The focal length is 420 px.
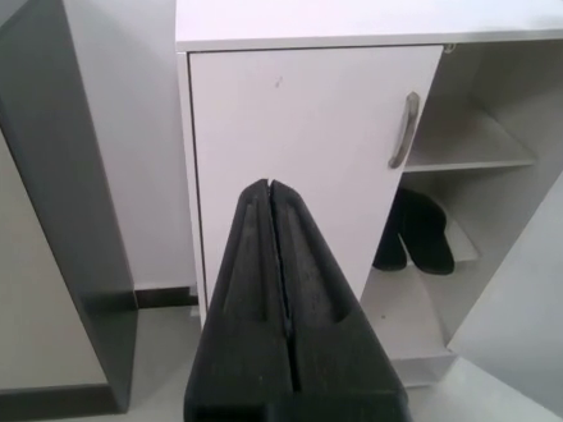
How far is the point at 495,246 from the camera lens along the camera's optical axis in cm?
75.2

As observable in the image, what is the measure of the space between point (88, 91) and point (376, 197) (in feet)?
1.67

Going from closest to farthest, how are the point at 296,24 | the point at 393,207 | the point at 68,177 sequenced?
1. the point at 296,24
2. the point at 68,177
3. the point at 393,207

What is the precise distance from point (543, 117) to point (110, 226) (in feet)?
2.52

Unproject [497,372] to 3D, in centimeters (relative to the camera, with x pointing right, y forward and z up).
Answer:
(41.3, 84.9, -31.3)

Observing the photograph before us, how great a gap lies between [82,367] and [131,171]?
382 millimetres

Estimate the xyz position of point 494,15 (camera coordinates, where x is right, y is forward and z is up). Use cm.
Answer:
(23.1, 48.1, 21.3)

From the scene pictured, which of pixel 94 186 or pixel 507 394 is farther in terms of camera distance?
pixel 507 394

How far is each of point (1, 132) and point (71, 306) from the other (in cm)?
31.0

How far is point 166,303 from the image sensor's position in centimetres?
107.8

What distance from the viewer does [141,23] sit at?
0.64 metres

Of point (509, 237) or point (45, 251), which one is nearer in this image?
point (45, 251)

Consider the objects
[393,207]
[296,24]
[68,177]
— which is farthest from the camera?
[393,207]

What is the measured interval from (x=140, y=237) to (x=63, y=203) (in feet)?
1.25

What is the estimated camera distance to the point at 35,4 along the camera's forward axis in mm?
484

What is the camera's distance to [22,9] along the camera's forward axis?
444mm

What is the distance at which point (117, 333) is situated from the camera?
0.84m

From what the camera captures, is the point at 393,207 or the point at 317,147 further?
the point at 393,207

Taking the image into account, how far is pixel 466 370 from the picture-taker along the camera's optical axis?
1034 millimetres

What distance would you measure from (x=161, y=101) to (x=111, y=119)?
3.90 inches

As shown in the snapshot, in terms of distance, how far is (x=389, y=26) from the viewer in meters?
0.44

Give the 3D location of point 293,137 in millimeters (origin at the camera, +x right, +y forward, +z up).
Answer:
(13, 477, 83)

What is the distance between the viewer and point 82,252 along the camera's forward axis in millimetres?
635
